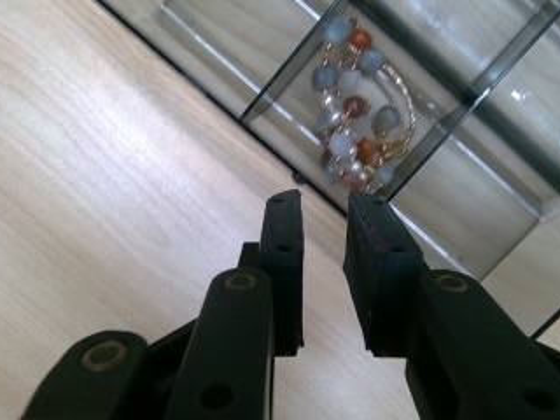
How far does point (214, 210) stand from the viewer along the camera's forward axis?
167 mm

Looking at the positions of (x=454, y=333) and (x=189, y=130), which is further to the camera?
(x=189, y=130)

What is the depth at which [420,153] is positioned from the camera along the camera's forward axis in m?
0.15

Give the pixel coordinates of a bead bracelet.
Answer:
(356, 109)

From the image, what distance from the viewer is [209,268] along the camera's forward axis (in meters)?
0.17

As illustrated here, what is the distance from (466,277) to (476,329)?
0.02 m

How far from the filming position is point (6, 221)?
17.7 cm

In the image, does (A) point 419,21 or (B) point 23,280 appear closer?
(A) point 419,21

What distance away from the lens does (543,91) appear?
147mm

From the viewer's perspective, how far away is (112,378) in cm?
5.3

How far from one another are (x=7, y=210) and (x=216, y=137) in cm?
10.3

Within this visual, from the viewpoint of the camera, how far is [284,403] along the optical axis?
0.18m

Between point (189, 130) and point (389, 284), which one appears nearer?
point (389, 284)

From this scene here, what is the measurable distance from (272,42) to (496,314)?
0.13 m

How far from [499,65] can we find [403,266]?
11.5 cm

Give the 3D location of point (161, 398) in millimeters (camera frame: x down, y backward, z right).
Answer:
(29, -59, -18)

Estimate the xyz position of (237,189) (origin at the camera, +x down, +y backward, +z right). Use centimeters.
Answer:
(-0.9, -16.5, -1.8)

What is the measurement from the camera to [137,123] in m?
0.17
